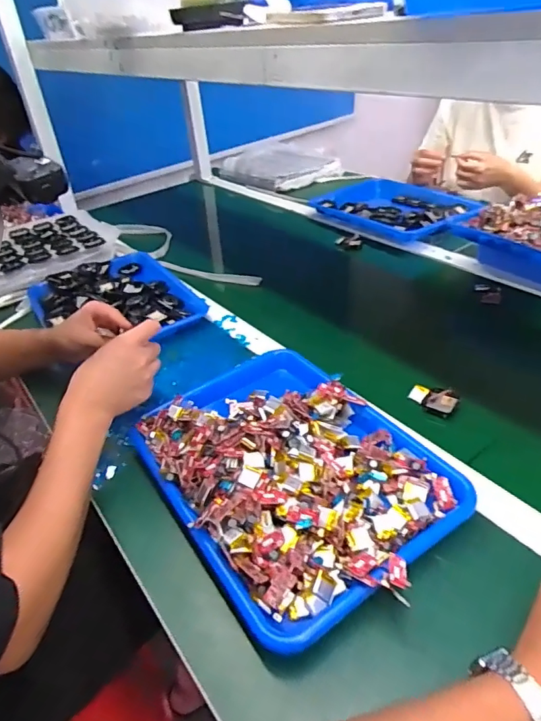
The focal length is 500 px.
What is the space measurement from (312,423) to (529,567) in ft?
0.76

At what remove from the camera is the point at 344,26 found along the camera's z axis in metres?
0.43

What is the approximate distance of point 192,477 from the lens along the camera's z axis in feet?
1.68

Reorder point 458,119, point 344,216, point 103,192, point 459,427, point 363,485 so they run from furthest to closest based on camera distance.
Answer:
point 103,192
point 458,119
point 344,216
point 459,427
point 363,485

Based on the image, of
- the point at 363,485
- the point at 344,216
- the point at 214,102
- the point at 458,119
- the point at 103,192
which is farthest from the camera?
the point at 214,102

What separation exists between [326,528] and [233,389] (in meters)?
0.24

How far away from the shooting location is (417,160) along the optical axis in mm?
1105

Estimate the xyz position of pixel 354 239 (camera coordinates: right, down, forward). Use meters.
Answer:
(0.170, -0.246, 1.004)

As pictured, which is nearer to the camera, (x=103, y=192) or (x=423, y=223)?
(x=423, y=223)

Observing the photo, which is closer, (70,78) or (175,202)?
(70,78)

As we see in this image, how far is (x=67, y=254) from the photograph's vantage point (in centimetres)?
98.4

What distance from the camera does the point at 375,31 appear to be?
42.9cm

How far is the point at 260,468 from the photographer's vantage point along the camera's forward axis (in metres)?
0.49

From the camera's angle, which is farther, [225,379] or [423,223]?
[423,223]

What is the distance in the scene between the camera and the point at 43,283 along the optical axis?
90.0 centimetres

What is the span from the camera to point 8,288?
933mm

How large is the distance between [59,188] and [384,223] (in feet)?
2.21

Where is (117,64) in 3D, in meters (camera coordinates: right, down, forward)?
(-0.247, -0.476, 0.773)

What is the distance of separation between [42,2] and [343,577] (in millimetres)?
1276

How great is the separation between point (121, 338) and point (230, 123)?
5.001ft

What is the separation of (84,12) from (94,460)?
24.92 inches

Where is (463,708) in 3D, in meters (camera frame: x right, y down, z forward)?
(0.123, 0.221, 0.332)

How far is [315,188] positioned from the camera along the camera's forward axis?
52.08 inches
